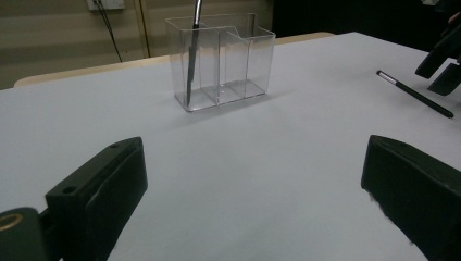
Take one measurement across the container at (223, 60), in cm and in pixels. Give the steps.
Real span ≈ 13.1 cm
Opposite edges: (171, 65), (271, 55)
Apparent span = √((271 − 171)² + (65 − 55)²) = 100 px
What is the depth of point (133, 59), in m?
1.439
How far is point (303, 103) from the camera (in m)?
0.332
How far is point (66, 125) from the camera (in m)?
0.270
